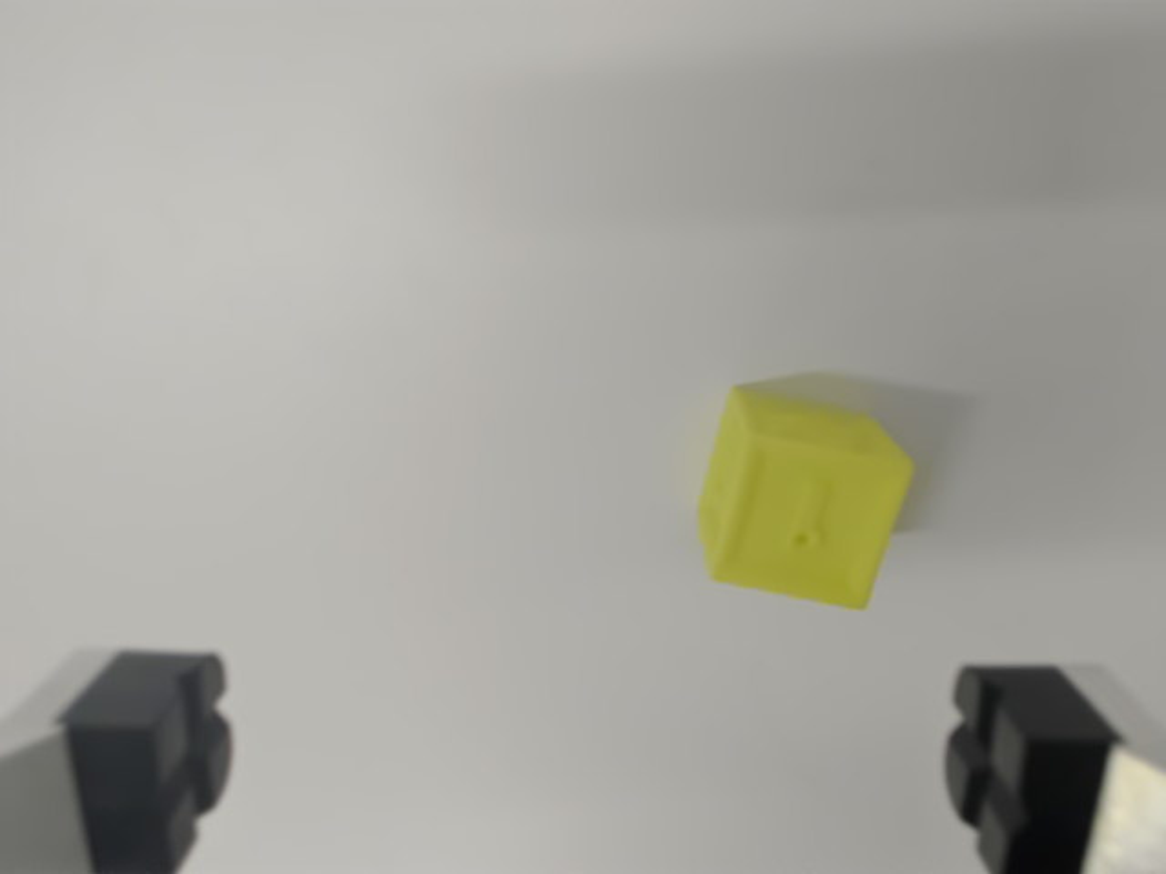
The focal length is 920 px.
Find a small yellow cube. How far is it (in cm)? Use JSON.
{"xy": [808, 481], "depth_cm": 29.8}
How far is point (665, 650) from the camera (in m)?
0.38
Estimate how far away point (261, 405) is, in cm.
34.4
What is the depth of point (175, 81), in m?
0.31
